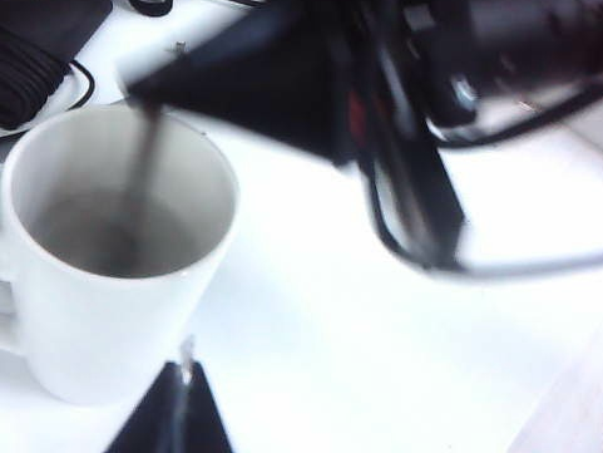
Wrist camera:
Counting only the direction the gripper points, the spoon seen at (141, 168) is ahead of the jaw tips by 0.141 m.
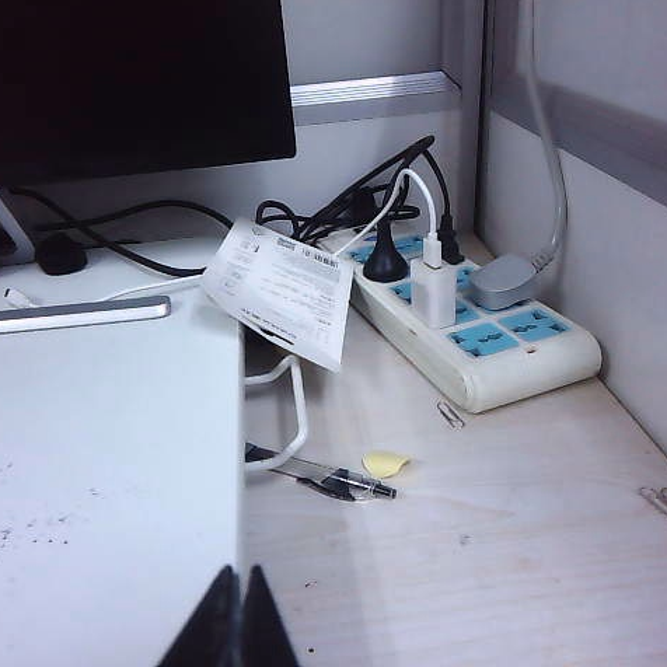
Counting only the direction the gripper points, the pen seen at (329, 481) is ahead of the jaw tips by 0.199 m.
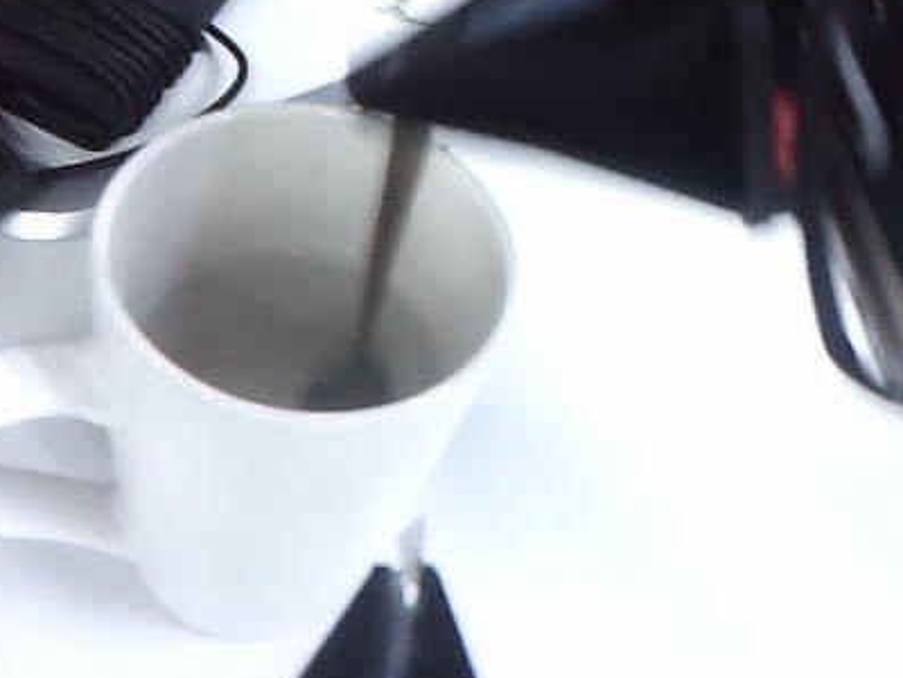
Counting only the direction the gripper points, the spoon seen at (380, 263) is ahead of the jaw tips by 0.138 m.
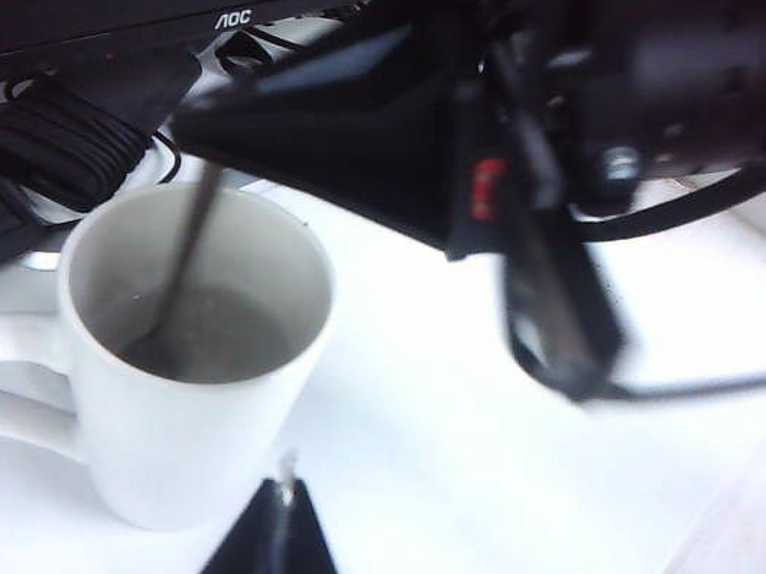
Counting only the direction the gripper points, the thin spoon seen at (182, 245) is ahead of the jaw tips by 0.133 m.
